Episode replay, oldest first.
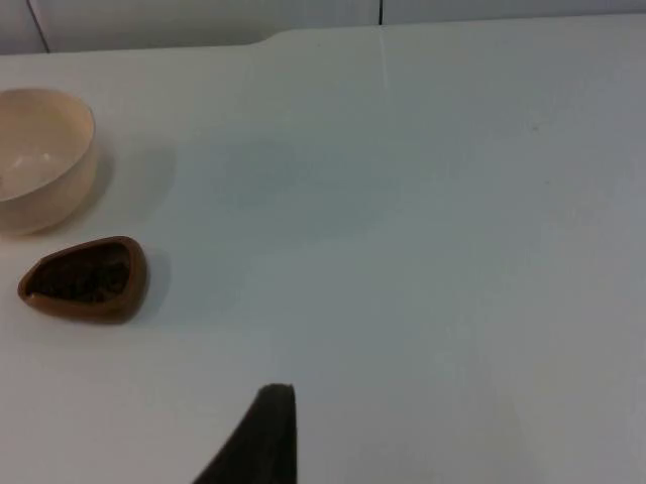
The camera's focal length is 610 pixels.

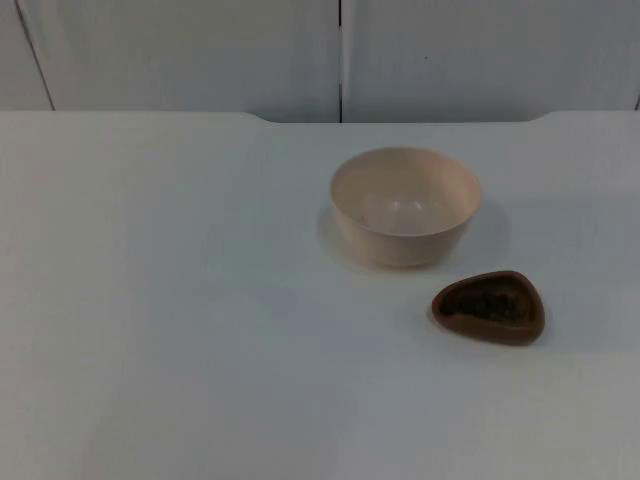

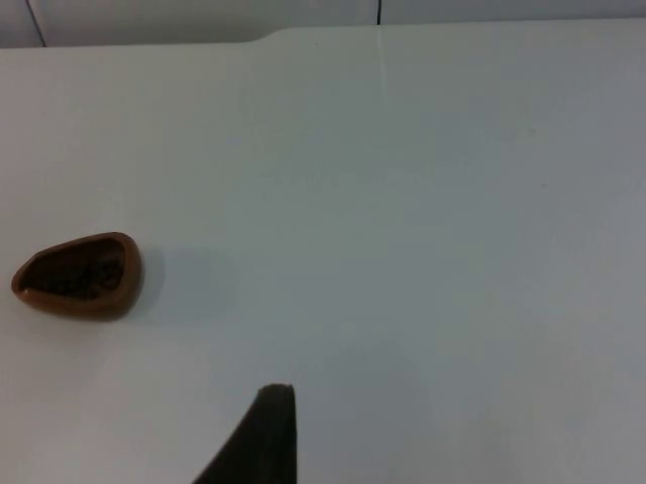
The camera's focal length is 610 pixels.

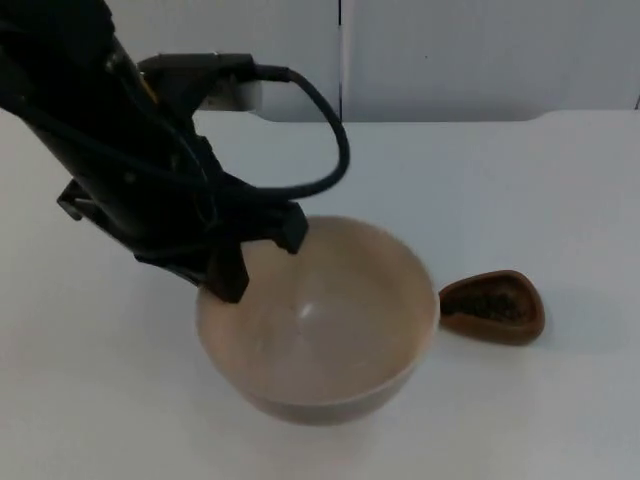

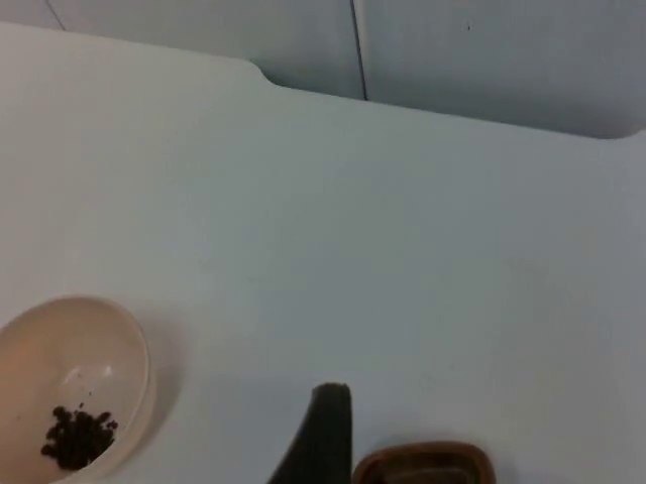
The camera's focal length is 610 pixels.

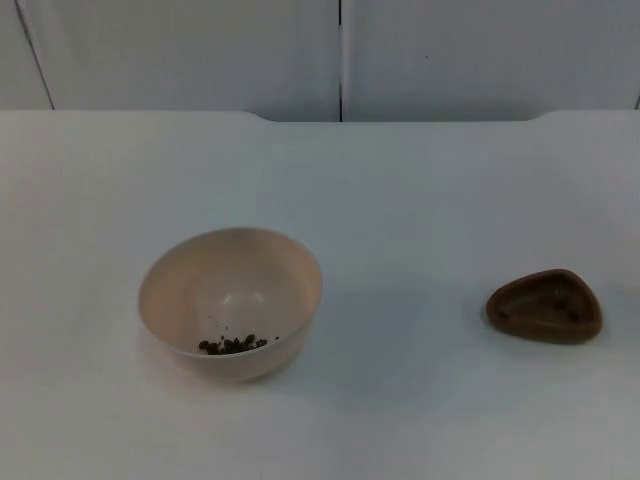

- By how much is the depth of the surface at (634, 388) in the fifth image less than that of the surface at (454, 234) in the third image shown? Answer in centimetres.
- 7.2 cm
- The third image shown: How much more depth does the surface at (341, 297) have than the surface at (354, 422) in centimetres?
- about 6.7 cm
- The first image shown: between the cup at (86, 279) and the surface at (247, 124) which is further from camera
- the surface at (247, 124)
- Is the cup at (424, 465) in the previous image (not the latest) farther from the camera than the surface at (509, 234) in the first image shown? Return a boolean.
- false
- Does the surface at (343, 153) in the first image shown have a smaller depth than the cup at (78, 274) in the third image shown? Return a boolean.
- false
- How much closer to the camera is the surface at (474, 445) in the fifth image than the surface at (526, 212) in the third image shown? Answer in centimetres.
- 8.8 cm
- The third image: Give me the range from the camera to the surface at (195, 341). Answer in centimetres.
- about 45.7 cm
